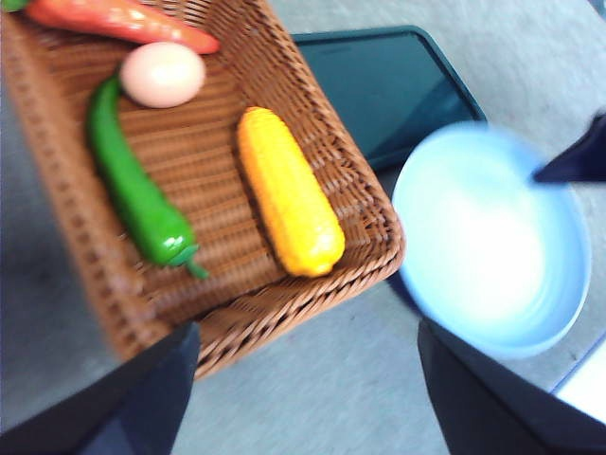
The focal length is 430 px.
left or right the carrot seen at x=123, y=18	left
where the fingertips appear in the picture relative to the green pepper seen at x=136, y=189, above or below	below
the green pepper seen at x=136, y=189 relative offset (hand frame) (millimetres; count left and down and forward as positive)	+106, -2, +148
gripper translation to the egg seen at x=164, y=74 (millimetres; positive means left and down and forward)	+103, -66, +215
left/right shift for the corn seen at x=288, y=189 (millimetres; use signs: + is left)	+16
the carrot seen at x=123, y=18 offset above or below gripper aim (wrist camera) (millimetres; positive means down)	-103
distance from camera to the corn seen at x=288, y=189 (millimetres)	295
